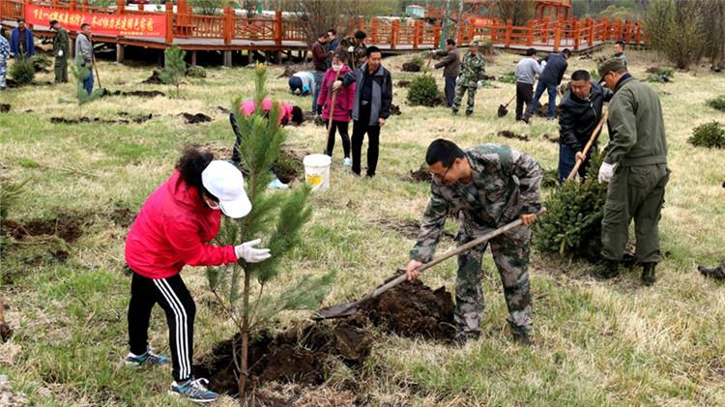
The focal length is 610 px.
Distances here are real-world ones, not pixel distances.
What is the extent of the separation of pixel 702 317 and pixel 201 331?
366cm

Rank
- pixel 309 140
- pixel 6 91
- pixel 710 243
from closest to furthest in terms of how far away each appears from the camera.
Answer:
pixel 710 243, pixel 309 140, pixel 6 91

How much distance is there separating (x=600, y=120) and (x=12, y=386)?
5.86 m

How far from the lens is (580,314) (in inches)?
180

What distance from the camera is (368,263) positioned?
546 centimetres

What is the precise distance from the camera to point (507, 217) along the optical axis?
12.8ft

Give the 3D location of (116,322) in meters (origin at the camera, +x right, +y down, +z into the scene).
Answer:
(-1.69, 0.82, 4.21)

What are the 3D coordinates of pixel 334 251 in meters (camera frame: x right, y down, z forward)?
(-0.25, 0.44, 5.60)

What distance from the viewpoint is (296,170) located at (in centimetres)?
815

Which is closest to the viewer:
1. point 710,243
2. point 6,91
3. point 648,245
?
point 648,245

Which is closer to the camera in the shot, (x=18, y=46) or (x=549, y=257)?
(x=549, y=257)

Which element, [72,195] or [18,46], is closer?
[72,195]

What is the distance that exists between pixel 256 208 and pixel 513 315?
6.38ft

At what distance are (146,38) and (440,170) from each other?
19276mm

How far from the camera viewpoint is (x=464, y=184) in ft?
12.1

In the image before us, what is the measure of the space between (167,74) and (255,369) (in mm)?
10847

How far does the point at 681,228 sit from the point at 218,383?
543 cm

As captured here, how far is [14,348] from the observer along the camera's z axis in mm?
3668

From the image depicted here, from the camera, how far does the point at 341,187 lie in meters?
7.66

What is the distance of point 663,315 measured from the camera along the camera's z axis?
455cm

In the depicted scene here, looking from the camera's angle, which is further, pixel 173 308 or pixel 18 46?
pixel 18 46

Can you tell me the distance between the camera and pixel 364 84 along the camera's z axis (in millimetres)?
7621

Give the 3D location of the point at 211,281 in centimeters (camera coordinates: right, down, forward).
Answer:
(-86, 45, 350)
